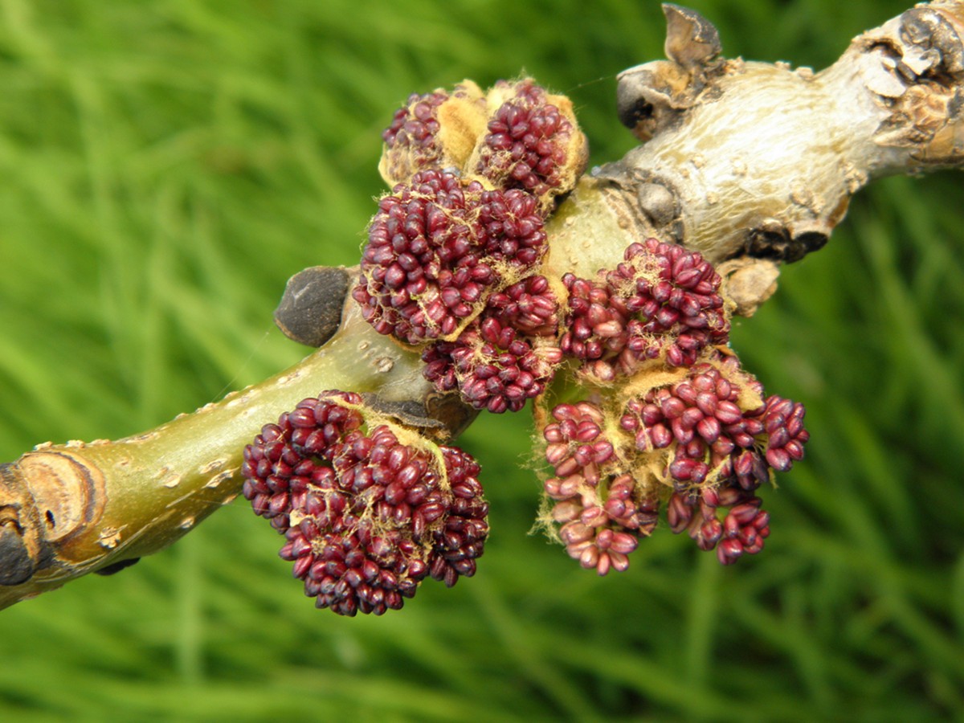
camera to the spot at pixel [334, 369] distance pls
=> Depth: 9.3 centimeters.
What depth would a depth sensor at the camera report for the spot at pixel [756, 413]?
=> Roughly 9.3 centimeters from the viewpoint.
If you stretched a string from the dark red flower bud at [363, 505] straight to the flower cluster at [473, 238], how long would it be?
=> Just about 1.9 centimeters.
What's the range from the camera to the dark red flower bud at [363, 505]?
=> 8.7 centimeters from the camera.
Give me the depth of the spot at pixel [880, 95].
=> 9.7 centimeters from the camera.
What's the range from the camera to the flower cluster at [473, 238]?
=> It's roughly 8.8 centimeters from the lens.
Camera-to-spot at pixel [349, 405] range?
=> Roughly 8.9 centimeters from the viewpoint.
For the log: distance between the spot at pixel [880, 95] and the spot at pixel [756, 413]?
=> Looks like 2.6 centimeters.
